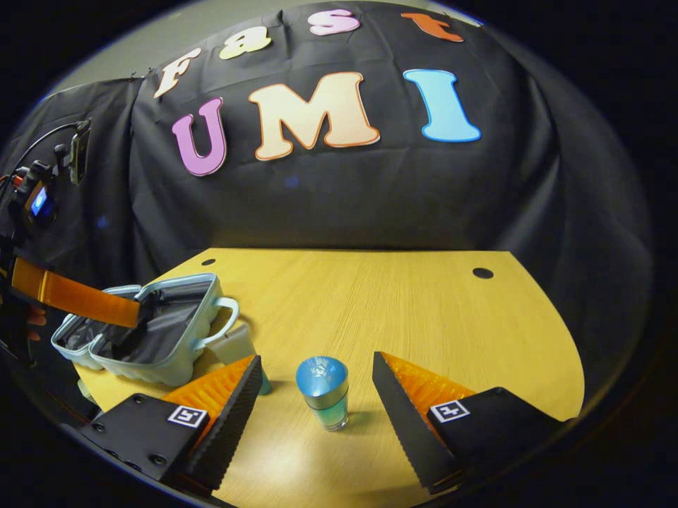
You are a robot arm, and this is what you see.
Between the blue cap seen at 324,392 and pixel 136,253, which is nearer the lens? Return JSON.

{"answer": "blue cap seen at 324,392"}

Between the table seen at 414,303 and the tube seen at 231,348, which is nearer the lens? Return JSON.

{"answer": "tube"}

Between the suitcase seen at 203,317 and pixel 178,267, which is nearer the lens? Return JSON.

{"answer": "suitcase seen at 203,317"}

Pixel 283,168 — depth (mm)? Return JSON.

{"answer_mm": 649}

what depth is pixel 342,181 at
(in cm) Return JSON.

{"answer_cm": 63.3}

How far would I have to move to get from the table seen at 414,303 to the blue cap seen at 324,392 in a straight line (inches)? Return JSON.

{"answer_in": 13.7}

